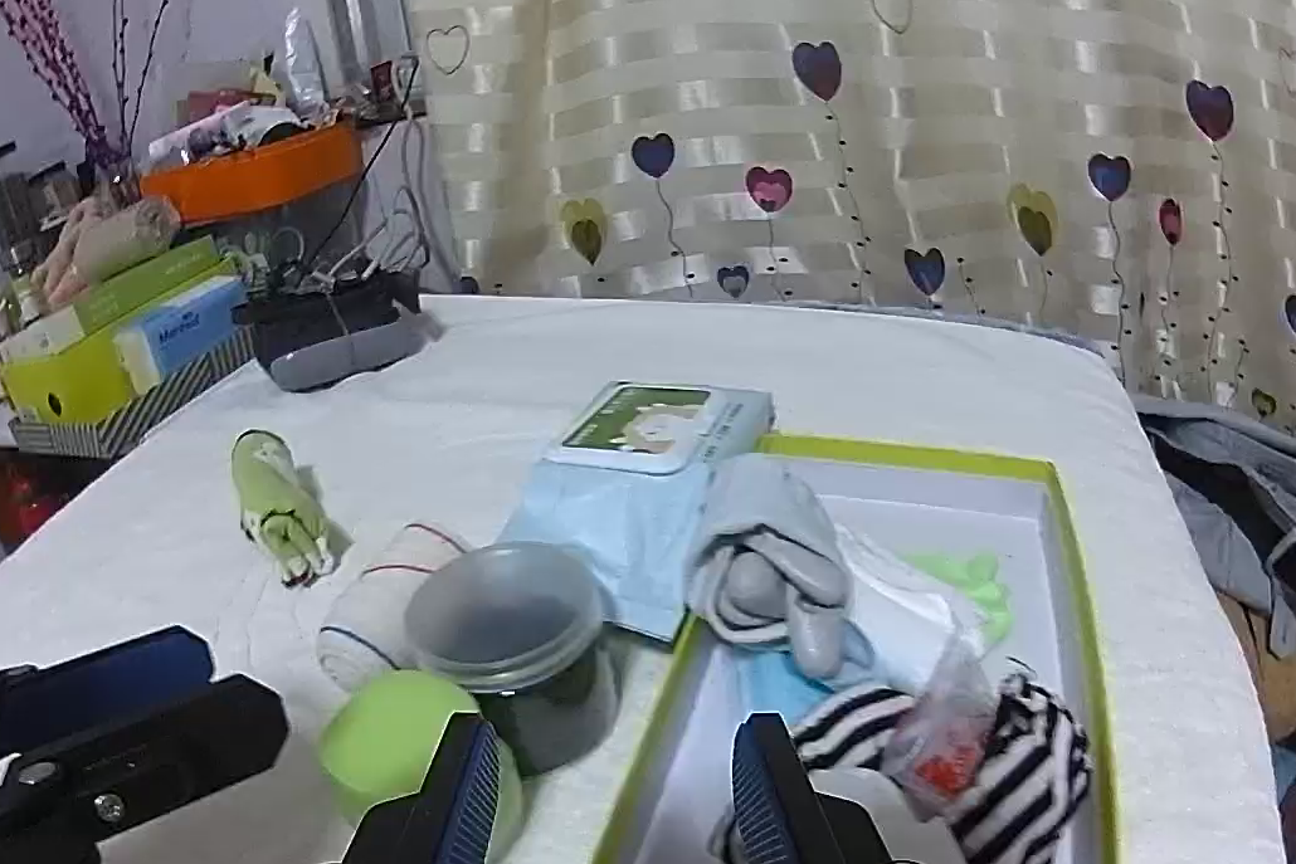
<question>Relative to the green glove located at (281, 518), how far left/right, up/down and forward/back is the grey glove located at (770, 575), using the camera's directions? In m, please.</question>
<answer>0.219m right, 0.023m down, 0.115m back</answer>
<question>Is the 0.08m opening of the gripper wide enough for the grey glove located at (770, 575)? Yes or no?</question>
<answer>Yes</answer>
